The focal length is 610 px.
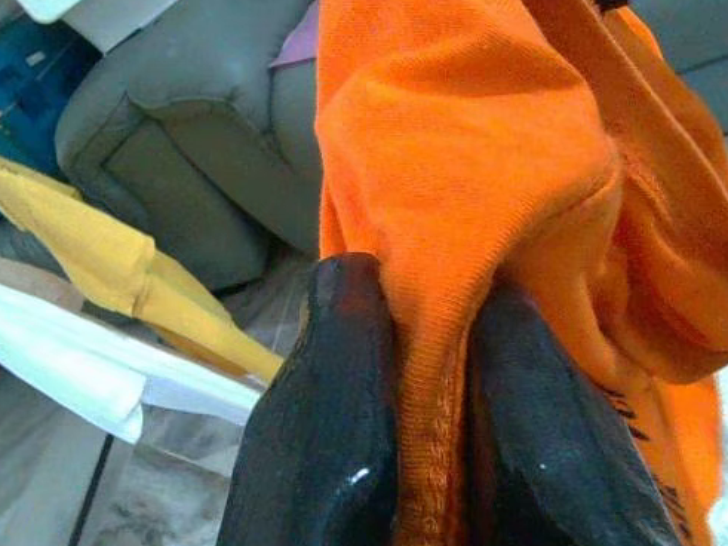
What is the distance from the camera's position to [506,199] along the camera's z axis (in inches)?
3.00

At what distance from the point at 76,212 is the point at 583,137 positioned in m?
0.726

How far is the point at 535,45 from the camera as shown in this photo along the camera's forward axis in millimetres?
91

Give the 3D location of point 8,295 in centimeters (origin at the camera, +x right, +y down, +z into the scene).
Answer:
(-40.8, 2.6, 69.3)

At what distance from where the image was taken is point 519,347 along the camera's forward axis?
0.218 ft

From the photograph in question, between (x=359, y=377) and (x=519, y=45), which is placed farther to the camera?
(x=519, y=45)

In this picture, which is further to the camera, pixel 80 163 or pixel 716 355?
pixel 80 163

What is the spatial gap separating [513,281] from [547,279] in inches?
0.48

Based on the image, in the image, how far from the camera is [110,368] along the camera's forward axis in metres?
0.741

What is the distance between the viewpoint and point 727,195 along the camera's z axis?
0.142 m

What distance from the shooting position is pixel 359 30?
0.360ft

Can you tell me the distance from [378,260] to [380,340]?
1.8cm

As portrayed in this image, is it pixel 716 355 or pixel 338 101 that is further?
pixel 716 355

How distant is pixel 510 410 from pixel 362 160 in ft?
0.158

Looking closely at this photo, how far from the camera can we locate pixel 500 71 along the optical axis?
0.303 feet

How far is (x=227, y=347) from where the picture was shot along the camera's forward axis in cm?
85.4

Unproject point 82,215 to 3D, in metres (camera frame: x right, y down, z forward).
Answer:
(-0.335, -0.068, 0.713)

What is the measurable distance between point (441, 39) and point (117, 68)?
3.453ft

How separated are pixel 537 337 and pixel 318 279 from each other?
2.9cm

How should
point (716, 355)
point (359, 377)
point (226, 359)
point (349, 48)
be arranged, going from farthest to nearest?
point (226, 359), point (716, 355), point (349, 48), point (359, 377)

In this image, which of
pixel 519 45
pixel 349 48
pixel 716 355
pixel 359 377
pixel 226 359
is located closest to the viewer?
pixel 359 377

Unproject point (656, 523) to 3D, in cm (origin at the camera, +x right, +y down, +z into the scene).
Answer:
(2.8, 2.4, 5.7)

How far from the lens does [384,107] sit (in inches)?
3.78
